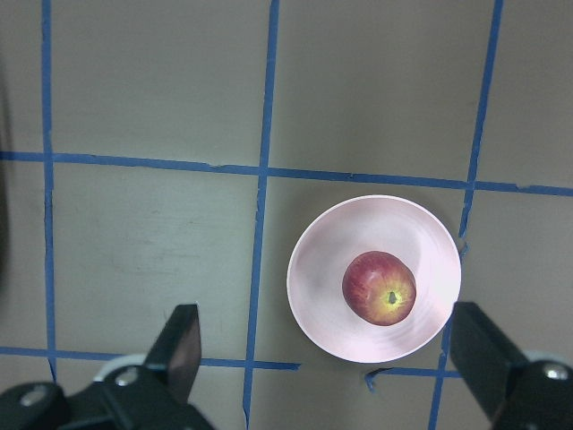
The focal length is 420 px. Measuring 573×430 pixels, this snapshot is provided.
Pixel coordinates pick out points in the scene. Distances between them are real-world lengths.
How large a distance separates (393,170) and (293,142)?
11.8 cm

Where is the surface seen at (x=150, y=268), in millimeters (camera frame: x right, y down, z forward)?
(-166, 64, 488)

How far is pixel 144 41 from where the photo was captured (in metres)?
0.444

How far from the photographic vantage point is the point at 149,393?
9.4 centimetres

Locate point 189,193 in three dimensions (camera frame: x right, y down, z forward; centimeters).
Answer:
(-11.8, -2.3, 47.4)

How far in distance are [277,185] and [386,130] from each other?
0.136 metres

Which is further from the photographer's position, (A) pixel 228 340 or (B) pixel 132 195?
(A) pixel 228 340

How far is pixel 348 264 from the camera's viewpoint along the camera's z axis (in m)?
0.488

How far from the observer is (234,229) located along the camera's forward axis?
48.3 centimetres

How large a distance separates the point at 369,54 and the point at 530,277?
326 millimetres

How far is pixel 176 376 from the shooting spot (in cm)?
11.7

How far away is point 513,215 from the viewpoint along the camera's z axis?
0.490 m

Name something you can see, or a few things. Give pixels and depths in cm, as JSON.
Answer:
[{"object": "plate", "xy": [313, 287], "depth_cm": 49.0}, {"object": "apple", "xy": [378, 288], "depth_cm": 42.1}]

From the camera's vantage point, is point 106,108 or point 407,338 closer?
point 106,108

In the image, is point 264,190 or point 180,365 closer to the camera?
point 180,365

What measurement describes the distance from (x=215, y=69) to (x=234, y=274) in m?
0.231

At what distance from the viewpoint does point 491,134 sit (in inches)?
18.62

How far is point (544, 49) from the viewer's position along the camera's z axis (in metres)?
0.458
